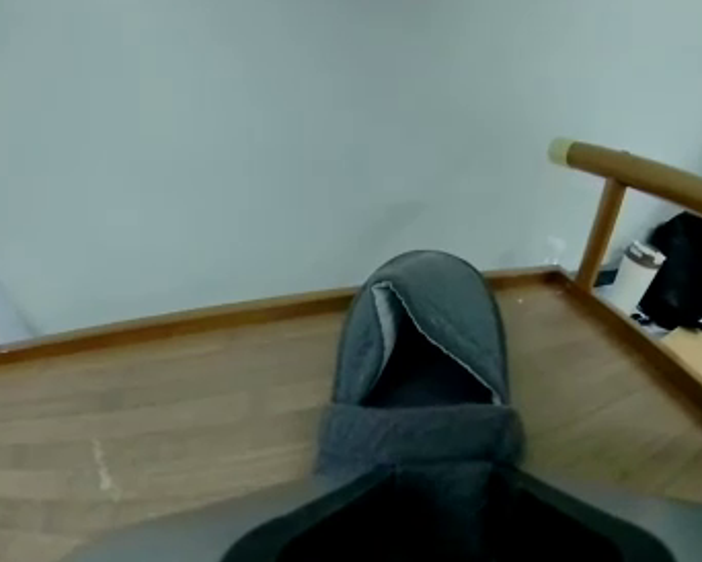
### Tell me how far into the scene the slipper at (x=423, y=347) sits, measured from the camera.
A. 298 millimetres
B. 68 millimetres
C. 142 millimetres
C. 142 millimetres

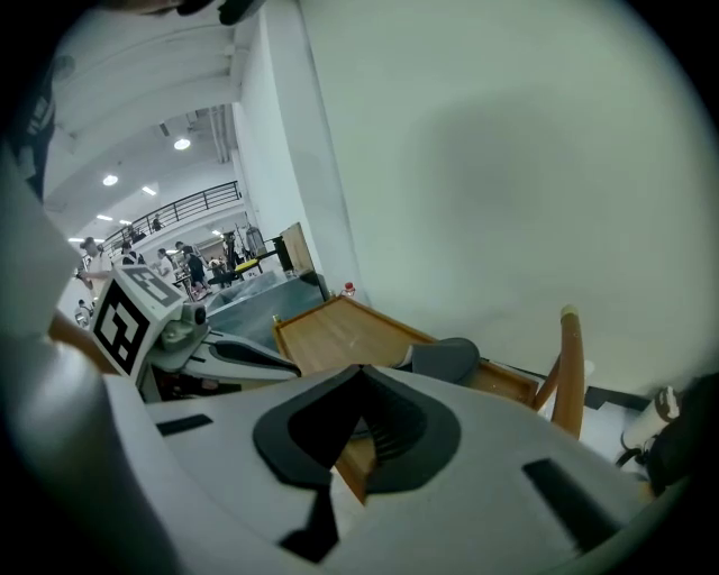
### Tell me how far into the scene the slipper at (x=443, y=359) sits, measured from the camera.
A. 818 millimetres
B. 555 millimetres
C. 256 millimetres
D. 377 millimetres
C. 256 millimetres

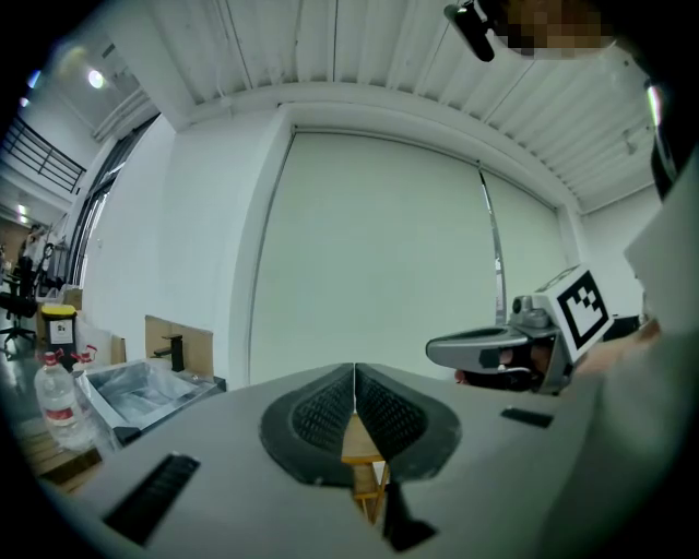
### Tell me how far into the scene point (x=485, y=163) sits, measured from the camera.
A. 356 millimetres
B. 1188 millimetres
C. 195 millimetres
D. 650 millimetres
B. 1188 millimetres

